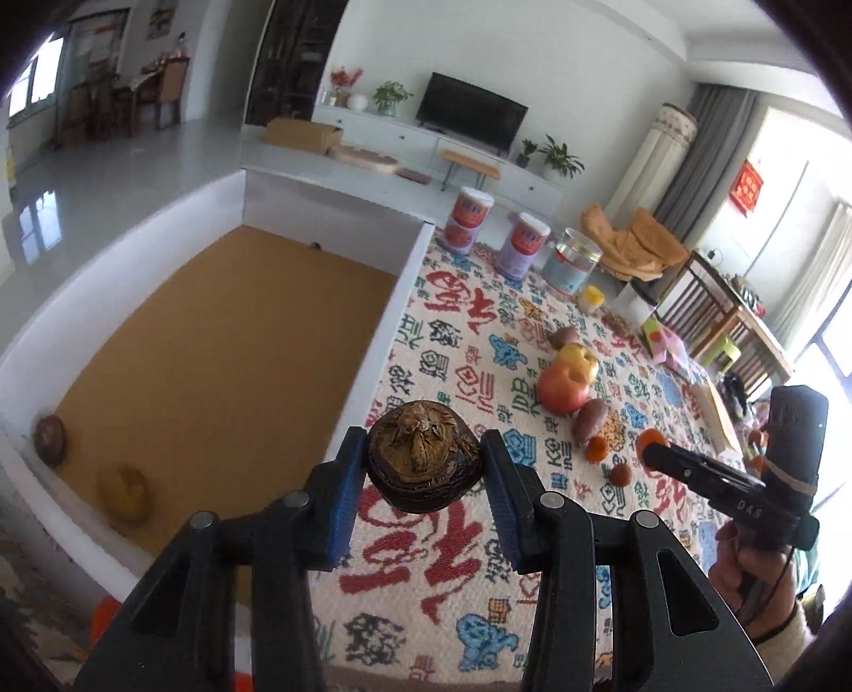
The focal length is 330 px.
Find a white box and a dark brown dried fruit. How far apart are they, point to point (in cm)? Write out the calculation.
White box: at (330, 192), depth: about 39.9 cm
Dark brown dried fruit: at (423, 463), depth: about 9.5 cm
Offset in the image plane: about 28.0 cm
Depth offset = 39.9 - 9.5 = 30.4 cm
Total distance = sqrt(offset in the image plane^2 + depth offset^2) = sqrt(28.0^2 + 30.4^2) = 41.3 cm
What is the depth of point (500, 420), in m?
0.364
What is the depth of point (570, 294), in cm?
61.0
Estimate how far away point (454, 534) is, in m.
0.258
